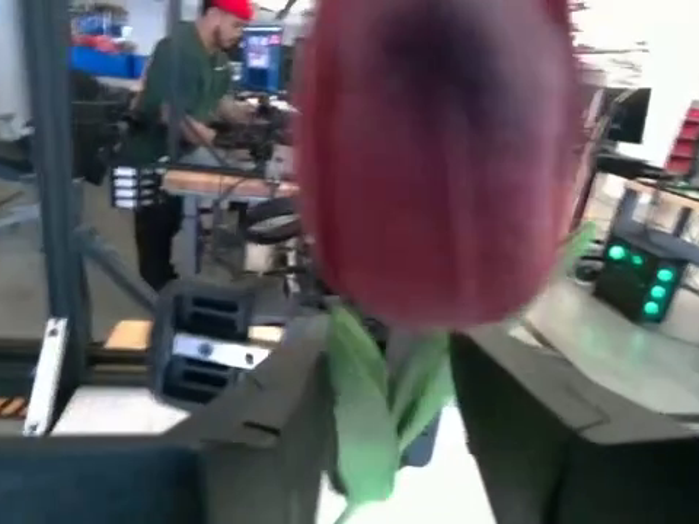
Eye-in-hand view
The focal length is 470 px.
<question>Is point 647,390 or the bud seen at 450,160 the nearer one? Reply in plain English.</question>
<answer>Looks like the bud seen at 450,160.</answer>
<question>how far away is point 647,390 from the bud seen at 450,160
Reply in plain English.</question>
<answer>About 8.9 ft.</answer>
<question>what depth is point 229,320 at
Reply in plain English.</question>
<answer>About 0.7 ft from the camera.</answer>
